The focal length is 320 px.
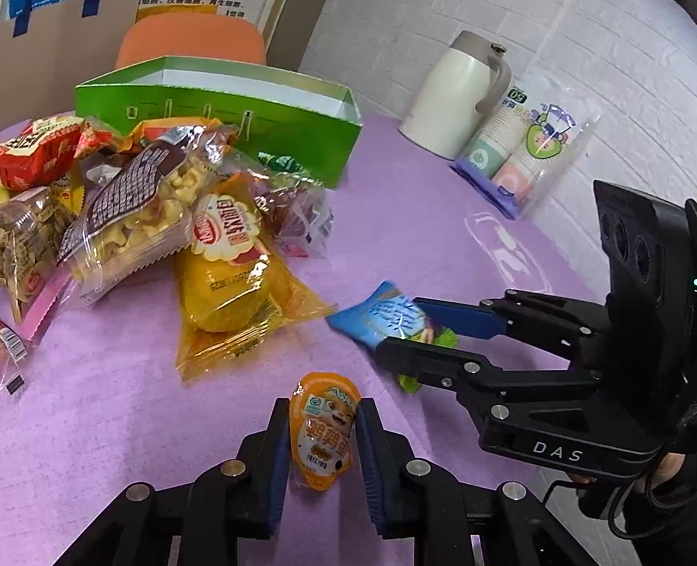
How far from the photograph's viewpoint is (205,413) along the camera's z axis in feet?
0.386

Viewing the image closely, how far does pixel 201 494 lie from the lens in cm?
5.7

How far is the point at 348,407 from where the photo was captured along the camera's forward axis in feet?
0.386

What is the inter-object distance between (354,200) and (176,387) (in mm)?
228

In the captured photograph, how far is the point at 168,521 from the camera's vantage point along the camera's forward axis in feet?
0.167

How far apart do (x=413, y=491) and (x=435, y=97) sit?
1.935 ft

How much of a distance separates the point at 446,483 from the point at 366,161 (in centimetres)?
37.3

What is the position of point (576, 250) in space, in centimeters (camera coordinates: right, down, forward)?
(40.3, -7.1, 46.0)

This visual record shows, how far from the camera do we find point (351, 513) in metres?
0.110

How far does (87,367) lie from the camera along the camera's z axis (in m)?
0.105

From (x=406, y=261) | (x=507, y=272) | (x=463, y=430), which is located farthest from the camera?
(x=507, y=272)

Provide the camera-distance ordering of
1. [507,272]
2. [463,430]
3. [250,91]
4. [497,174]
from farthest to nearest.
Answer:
[497,174] → [250,91] → [507,272] → [463,430]

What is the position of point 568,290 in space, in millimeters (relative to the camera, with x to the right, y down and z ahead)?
(325, 0, 389)

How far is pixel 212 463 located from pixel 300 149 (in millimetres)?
245

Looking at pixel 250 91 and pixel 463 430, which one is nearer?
pixel 463 430

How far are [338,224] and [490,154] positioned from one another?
1.240 feet

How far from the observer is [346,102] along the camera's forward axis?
1.229 ft

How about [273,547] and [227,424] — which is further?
[227,424]

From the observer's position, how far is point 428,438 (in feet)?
0.490

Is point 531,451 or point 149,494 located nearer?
point 149,494

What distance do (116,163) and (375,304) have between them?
205mm

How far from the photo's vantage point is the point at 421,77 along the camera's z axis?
62.5cm

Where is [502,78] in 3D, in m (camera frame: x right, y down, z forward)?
(0.252, -0.342, 0.397)
